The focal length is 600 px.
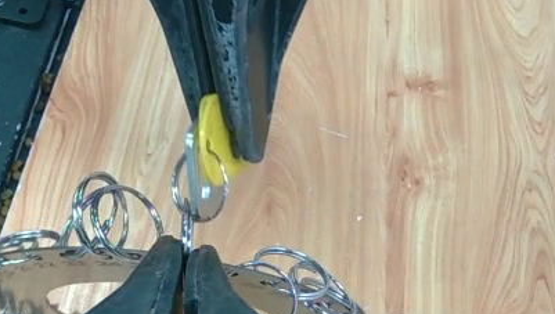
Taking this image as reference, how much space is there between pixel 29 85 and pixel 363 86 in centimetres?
25.9

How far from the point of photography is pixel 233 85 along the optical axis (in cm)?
14.0

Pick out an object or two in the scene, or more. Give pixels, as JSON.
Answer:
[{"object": "keyring", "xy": [46, 271]}]

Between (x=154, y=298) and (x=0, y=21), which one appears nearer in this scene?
(x=154, y=298)

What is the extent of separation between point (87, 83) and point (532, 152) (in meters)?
0.35

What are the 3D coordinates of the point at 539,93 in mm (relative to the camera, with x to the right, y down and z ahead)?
(219, -53, 531)

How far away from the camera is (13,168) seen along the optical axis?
1.277 feet

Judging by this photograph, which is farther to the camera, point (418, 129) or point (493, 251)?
point (418, 129)

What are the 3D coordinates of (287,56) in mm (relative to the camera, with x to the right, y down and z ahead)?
(6, -81, 488)

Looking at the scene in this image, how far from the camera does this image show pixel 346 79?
0.49 meters

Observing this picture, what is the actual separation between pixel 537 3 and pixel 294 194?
0.32 metres

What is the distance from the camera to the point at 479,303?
1.387ft

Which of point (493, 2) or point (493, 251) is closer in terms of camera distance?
point (493, 251)

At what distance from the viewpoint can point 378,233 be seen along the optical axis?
0.43 metres

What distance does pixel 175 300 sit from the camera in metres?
0.10

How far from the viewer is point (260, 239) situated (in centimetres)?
40.6

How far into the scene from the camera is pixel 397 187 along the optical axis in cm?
45.3

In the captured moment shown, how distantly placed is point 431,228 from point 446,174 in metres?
0.05
